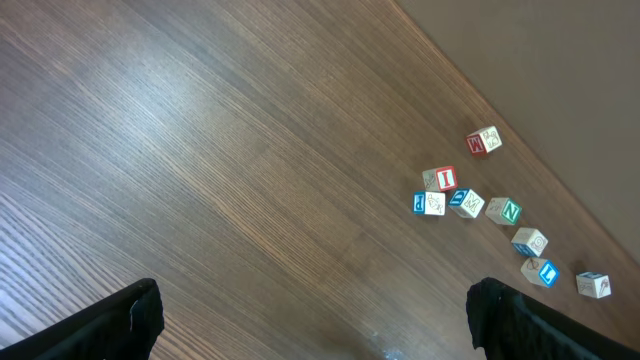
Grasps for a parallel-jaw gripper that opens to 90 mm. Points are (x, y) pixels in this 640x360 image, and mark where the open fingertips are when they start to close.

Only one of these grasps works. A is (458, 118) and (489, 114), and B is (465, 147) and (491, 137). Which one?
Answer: B

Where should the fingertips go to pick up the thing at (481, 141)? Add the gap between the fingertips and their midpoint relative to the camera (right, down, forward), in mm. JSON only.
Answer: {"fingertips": [[471, 128], [482, 157]], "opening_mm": 47, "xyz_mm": [233, -57, 484]}

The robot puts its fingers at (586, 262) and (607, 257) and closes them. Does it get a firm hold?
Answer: No

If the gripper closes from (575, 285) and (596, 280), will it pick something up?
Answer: Yes

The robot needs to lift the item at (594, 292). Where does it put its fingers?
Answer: [[582, 302], [588, 264]]

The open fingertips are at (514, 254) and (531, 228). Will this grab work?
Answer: Yes

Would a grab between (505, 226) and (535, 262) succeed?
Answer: No

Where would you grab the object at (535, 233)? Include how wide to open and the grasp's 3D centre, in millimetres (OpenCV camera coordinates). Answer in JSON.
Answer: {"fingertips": [[513, 261], [535, 223]], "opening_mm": 72, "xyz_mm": [311, 94, 494]}

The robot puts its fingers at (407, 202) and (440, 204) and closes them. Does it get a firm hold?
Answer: Yes

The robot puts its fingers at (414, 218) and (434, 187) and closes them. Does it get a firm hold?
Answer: No

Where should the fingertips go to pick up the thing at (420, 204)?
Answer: [[411, 189], [437, 215]]

